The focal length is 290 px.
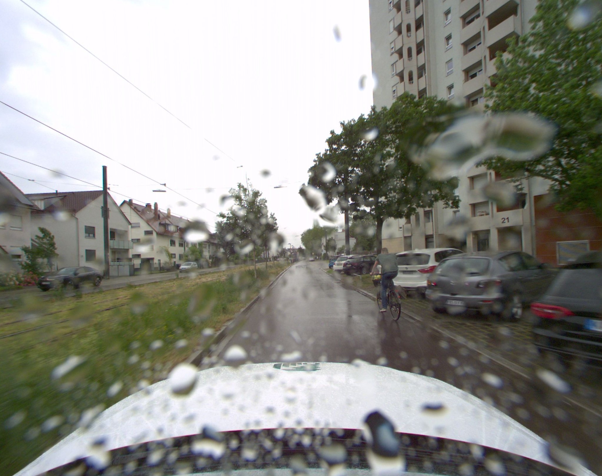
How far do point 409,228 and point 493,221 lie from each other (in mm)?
7796

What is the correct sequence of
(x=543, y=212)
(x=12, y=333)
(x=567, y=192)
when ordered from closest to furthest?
(x=12, y=333) → (x=567, y=192) → (x=543, y=212)

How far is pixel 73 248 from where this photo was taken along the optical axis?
31204 mm

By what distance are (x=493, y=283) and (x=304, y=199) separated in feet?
42.3

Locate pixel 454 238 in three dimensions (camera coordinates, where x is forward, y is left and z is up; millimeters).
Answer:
(32491, -16985, -155)

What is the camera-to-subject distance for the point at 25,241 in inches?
985

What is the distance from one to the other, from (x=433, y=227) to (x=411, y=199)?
13.0 meters

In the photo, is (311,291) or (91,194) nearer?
(311,291)

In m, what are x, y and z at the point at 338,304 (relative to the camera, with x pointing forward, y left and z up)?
(8.93, -1.14, -2.06)

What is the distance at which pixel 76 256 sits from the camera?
31.3 meters

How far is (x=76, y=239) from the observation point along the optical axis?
31.5m

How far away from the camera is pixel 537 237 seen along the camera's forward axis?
45.3ft

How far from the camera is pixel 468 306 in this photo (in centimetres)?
596

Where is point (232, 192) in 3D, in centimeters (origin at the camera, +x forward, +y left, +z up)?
(1763, 427, 275)

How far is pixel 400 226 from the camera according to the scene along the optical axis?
3469 centimetres

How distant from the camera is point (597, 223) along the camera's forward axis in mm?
12191

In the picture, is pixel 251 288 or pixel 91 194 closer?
pixel 251 288

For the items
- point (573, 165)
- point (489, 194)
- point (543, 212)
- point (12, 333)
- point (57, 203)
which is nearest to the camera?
point (12, 333)

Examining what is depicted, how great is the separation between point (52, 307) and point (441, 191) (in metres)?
18.5

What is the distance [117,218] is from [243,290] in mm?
37073

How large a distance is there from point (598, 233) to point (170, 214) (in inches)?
2594

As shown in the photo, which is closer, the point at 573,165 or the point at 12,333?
the point at 12,333

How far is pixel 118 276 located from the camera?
32379 millimetres
